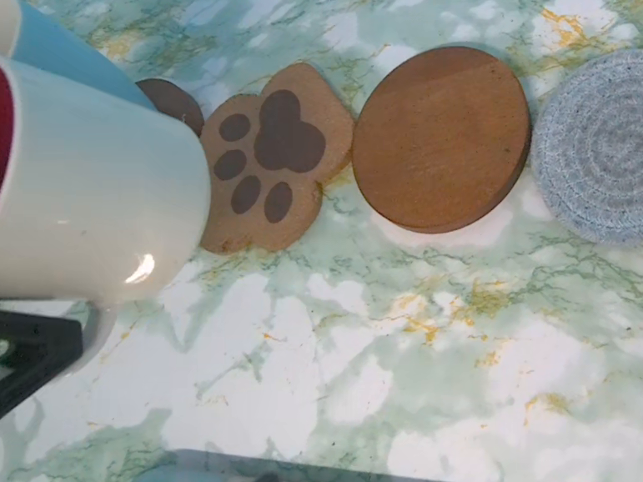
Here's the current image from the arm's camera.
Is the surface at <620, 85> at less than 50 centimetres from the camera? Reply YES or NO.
YES.
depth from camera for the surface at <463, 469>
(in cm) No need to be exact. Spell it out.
Twenty-seven centimetres.
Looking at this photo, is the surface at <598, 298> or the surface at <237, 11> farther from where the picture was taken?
The surface at <237, 11>.
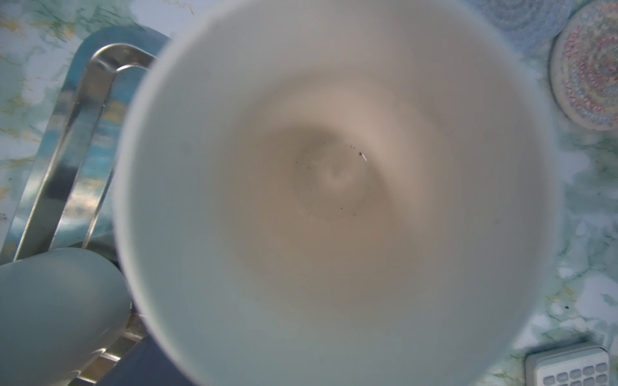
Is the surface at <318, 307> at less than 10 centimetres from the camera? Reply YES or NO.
YES.
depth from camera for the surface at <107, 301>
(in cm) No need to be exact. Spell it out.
Fifteen centimetres.
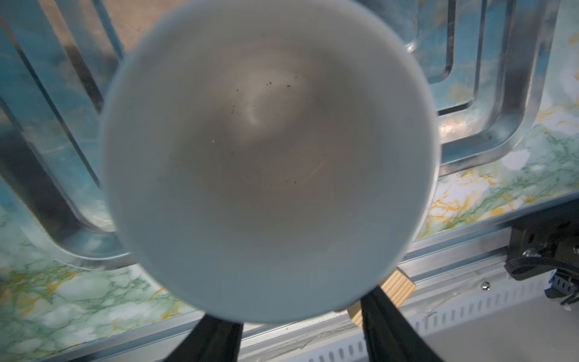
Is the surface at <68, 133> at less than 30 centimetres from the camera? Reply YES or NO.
YES.
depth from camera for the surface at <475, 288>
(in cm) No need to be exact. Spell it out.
Twenty-two centimetres.
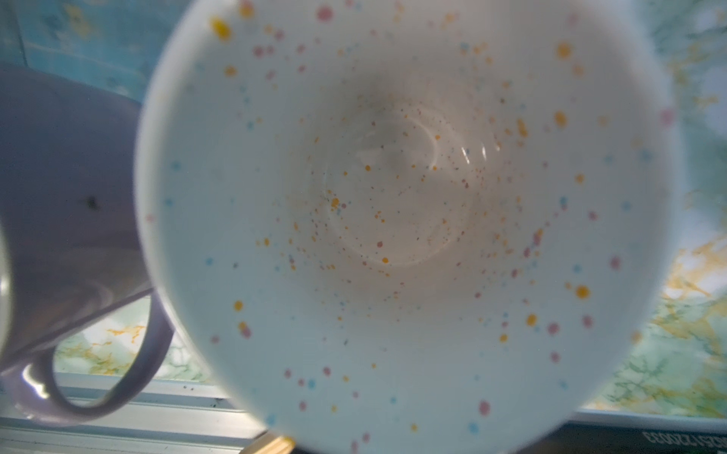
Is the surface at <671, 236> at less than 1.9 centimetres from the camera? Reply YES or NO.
NO.
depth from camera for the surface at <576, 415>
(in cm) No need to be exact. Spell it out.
Fifteen centimetres.
